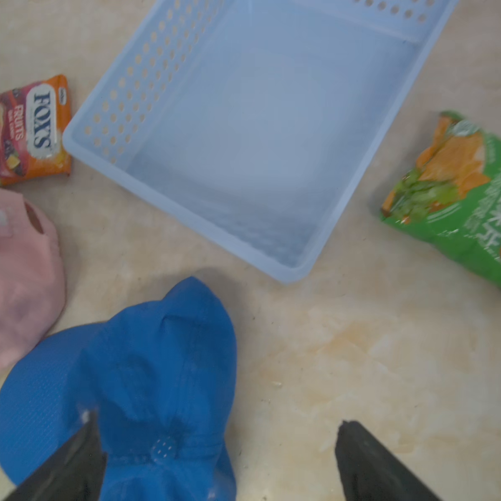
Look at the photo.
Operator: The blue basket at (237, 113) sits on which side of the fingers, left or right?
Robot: For the blue basket at (237, 113), it's right.
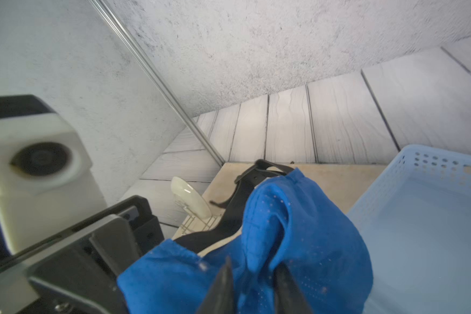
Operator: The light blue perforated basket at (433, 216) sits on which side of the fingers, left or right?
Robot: For the light blue perforated basket at (433, 216), it's right.
